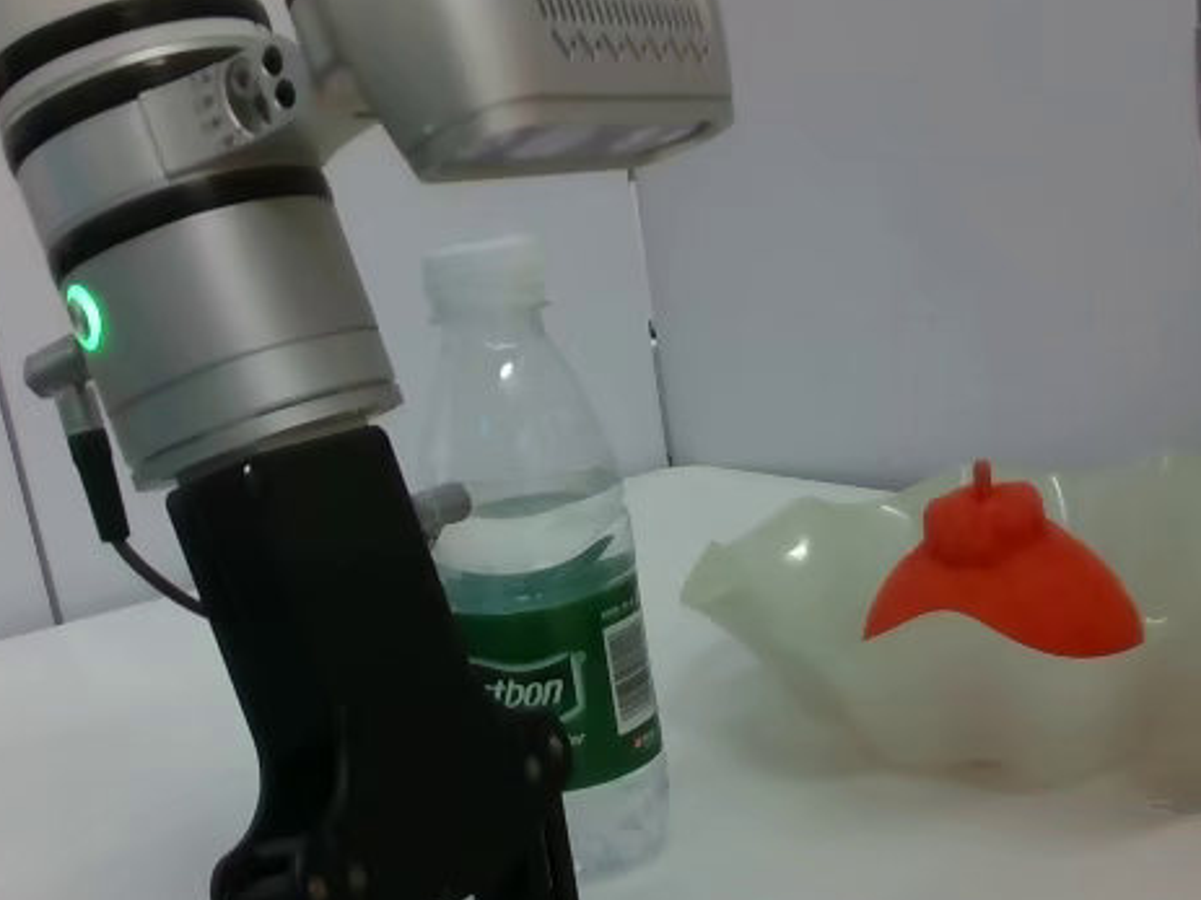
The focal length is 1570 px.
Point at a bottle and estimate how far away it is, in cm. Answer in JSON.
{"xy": [535, 566], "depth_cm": 41.6}
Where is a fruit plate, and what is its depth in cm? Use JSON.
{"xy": [940, 696], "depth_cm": 44.2}
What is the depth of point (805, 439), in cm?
93.1
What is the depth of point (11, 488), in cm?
84.4
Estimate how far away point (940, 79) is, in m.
0.78
